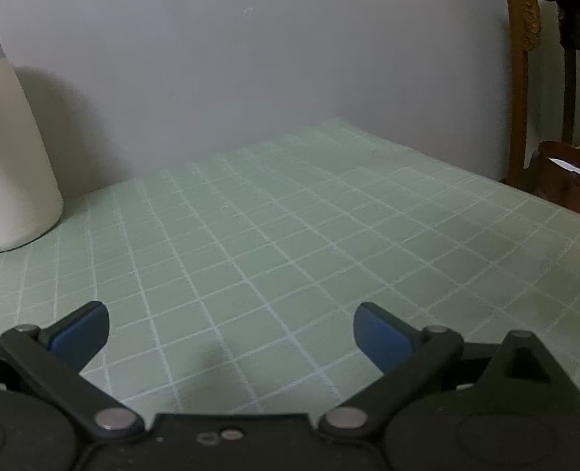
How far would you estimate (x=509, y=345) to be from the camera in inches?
3.24

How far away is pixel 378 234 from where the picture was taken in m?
0.311

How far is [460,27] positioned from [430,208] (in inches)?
23.12

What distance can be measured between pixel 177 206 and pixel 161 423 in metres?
0.372

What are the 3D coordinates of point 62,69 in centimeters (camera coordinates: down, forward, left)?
(-21.8, 41.4, 29.3)

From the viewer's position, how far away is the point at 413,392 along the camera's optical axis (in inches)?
2.69

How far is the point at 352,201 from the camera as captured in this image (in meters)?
0.370

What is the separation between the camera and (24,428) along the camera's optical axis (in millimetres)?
46

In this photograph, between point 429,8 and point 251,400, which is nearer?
point 251,400

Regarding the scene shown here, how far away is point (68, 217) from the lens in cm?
41.8

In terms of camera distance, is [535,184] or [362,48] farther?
[535,184]

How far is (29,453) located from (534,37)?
80.1 centimetres

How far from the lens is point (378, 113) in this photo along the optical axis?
2.184 feet

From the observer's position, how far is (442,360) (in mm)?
79

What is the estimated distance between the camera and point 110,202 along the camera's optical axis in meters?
0.445

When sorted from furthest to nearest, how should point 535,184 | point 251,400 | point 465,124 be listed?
point 465,124
point 535,184
point 251,400

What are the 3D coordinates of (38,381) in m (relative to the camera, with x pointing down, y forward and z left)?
(0.029, 0.060, 0.047)

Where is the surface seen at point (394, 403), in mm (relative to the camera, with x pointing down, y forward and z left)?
(30, 64, -20)

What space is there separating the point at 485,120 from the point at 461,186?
0.581 metres

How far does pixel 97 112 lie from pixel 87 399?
1.635 feet

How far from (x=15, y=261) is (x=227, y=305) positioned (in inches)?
10.26

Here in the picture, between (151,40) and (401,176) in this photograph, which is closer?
(401,176)

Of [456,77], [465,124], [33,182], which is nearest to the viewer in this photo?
[33,182]
